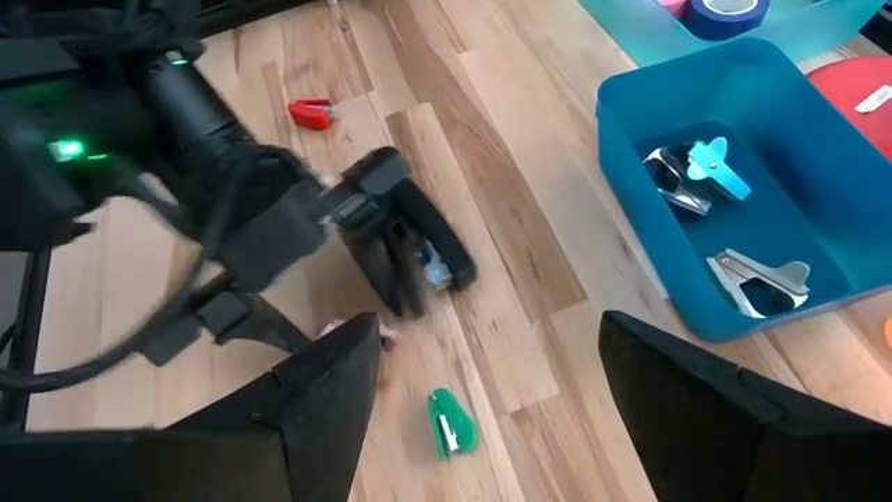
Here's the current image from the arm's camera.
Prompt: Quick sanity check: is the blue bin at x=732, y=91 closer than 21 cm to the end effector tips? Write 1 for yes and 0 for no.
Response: 0

